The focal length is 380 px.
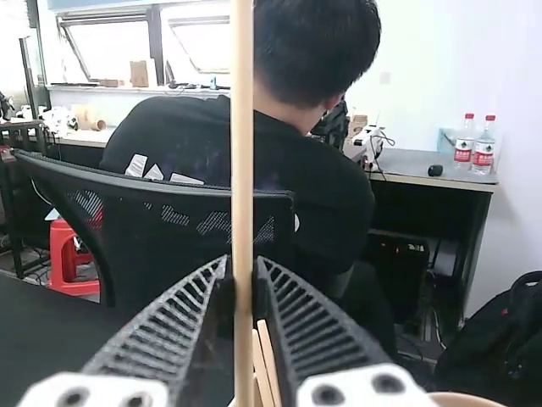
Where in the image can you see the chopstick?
[243,127]

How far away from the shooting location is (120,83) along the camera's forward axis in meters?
1.698

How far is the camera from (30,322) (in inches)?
18.04

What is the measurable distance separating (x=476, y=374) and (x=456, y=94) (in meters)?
0.711

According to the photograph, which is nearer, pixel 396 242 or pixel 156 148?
pixel 156 148

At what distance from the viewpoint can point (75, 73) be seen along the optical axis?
1783 millimetres

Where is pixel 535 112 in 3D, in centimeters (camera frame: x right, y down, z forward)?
(61.4, -19.6, 87.8)

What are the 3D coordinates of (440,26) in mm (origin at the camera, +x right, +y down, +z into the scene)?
(485, -477, 1075)

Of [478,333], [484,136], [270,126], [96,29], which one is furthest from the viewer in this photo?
[96,29]

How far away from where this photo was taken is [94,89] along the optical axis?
171.8cm

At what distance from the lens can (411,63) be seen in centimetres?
113.4

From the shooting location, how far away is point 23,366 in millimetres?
394

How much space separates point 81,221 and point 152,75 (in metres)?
1.250

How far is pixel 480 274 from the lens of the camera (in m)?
0.976

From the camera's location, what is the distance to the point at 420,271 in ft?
3.317

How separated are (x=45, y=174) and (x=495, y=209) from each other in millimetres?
951

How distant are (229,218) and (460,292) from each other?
0.838m

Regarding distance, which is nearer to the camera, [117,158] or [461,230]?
[117,158]
